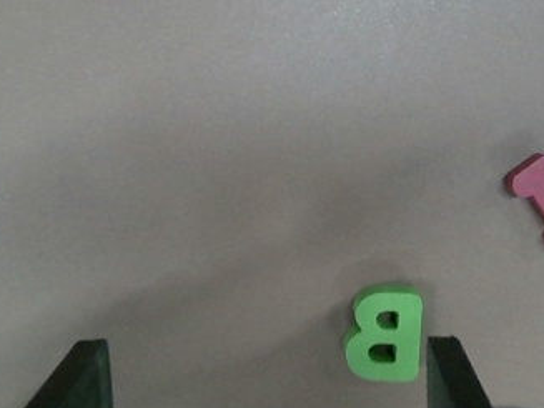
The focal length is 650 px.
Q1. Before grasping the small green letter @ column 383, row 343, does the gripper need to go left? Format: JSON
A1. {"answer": false}

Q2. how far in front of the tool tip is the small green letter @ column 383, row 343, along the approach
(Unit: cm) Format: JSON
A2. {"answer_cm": 4.9}

